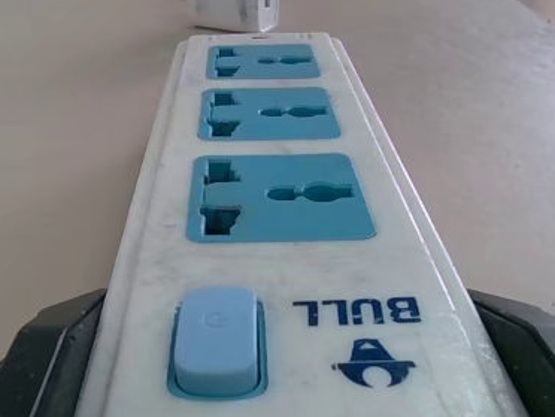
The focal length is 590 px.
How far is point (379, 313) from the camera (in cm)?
8.2
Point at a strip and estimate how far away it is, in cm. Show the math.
Position in the image: (290, 295)
Endpoints: (90, 360), (455, 272)
Span in pixels = √((455 - 90)² + (360 - 272)²) = 375 px
Actual span ≈ 5.5 cm
Distance = focal length × actual span / span in pixels = 590 × 5.5 / 375 = 8.7 cm
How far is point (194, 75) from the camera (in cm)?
17.6
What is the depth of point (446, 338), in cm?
7.8
